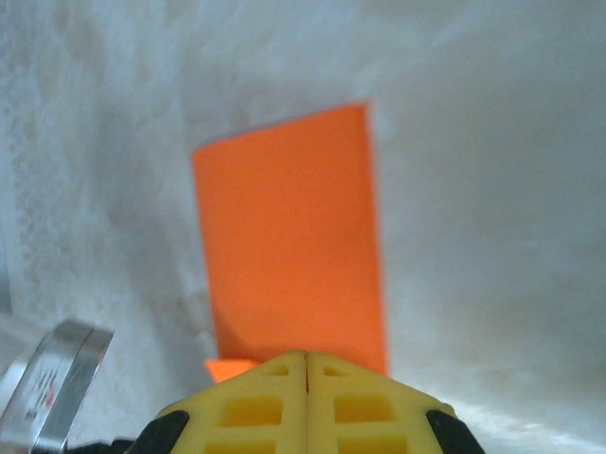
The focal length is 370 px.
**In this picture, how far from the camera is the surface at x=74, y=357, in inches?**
5.8

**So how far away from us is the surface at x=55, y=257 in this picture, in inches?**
14.8

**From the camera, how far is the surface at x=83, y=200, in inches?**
12.1

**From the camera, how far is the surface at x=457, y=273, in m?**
0.109

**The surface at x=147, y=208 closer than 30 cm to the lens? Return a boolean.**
true

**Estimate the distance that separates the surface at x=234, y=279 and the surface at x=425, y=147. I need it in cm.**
11.0

